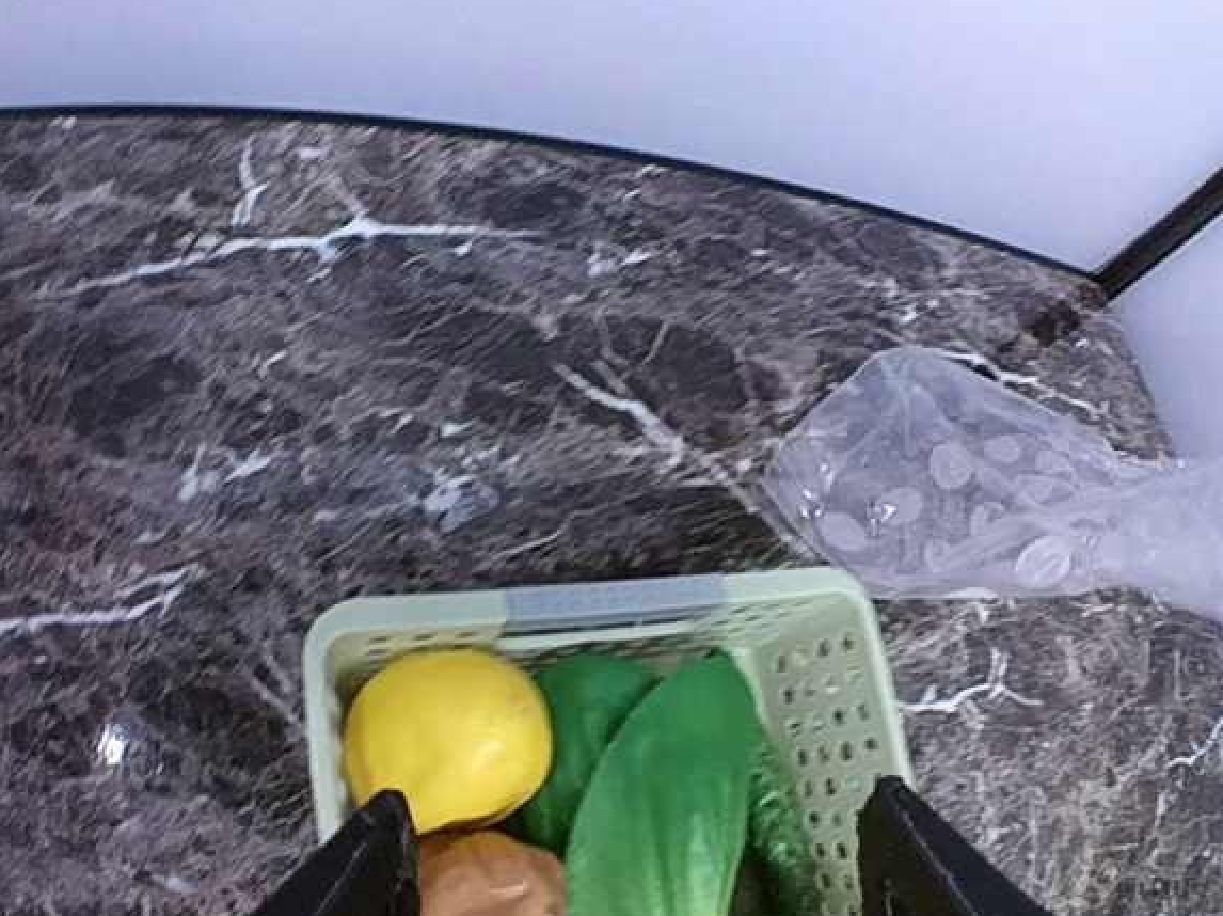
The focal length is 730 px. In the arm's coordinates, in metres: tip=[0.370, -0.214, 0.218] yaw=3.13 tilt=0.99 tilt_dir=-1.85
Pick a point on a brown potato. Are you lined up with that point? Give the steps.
Brown potato: pixel (494, 891)
Where the gripper would land if lowered straight down: (472, 814)
Offset right in the image ~ 0.004 m
Offset up in the image ~ -0.023 m
Image right, in the arm's axes = (cos(yaw), sin(yaw)) = (cos(3.13), sin(3.13)) = (-1.000, 0.012)
Image up, in the arm's axes = (-sin(yaw), cos(yaw)) = (-0.012, -1.000)
Move = offset right * image right + offset up * image up = 0.004 * (-1.000, 0.012) + (-0.023) * (-0.012, -1.000) = (-0.004, 0.023) m
Goal = tip + move = (0.370, -0.214) + (-0.004, 0.023) = (0.366, -0.191) m
Distance to move = sqrt((-0.004)**2 + 0.023**2) = 0.023 m
Lined up (within 0.02 m)? 0.023 >= 0.02, so no
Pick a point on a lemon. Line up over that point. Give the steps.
Lemon: pixel (451, 727)
Where the gripper would land if lowered straight down: (472, 814)
Offset right in the image ~ -0.009 m
Offset up in the image ~ 0.028 m
Image right, in the arm's axes = (cos(yaw), sin(yaw)) = (cos(3.13), sin(3.13)) = (-1.000, 0.012)
Image up, in the arm's axes = (-sin(yaw), cos(yaw)) = (-0.012, -1.000)
Move = offset right * image right + offset up * image up = -0.009 * (-1.000, 0.012) + 0.028 * (-0.012, -1.000) = (0.009, -0.028) m
Goal = tip + move = (0.370, -0.214) + (0.009, -0.028) = (0.379, -0.242) m
Distance to move = sqrt(0.009**2 + (-0.028)**2) = 0.029 m
Lined up before moving (within 0.02 m)? 0.029 >= 0.02, so no
